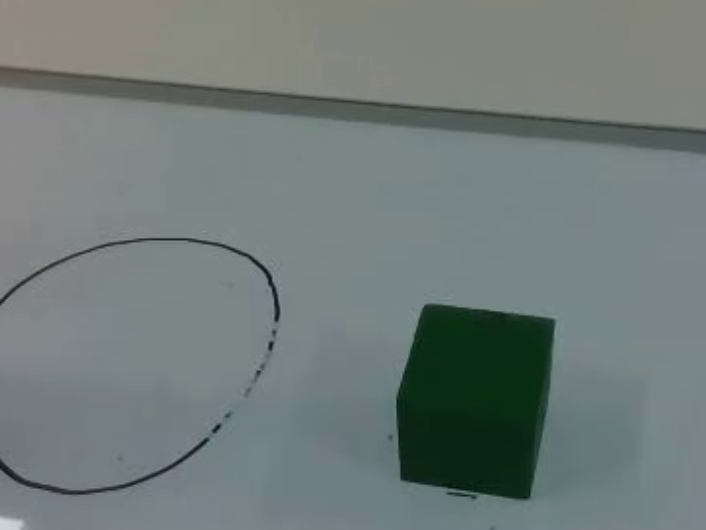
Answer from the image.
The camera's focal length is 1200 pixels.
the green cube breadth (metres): 0.051
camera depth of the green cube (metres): 0.408
